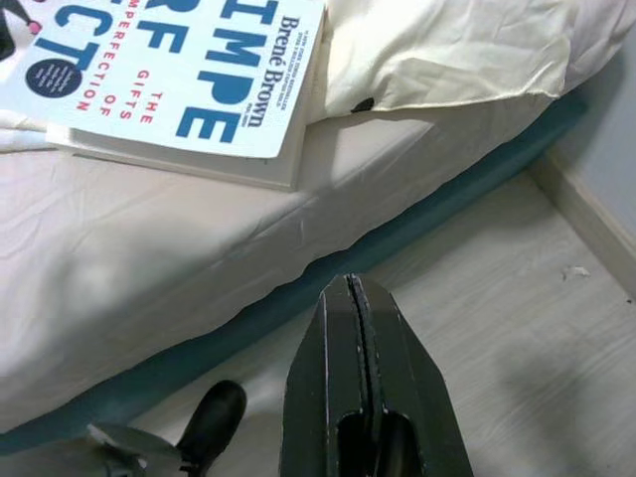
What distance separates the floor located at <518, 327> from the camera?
0.677 meters

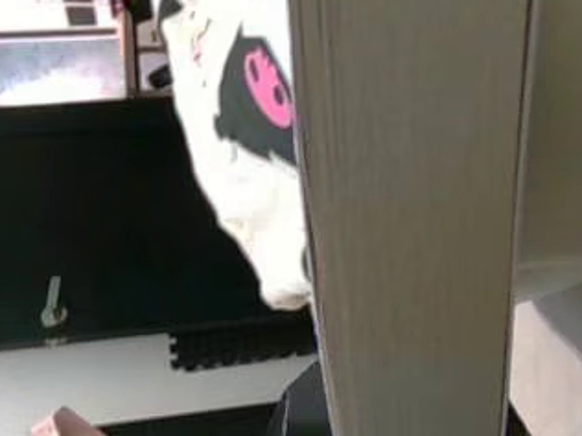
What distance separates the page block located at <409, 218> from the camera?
0.059 meters

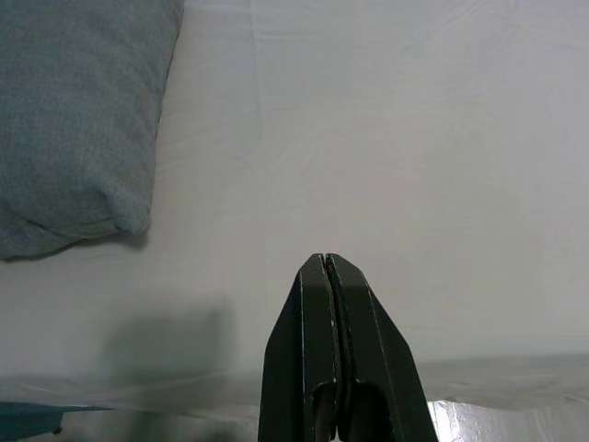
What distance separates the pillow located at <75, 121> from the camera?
0.297 meters

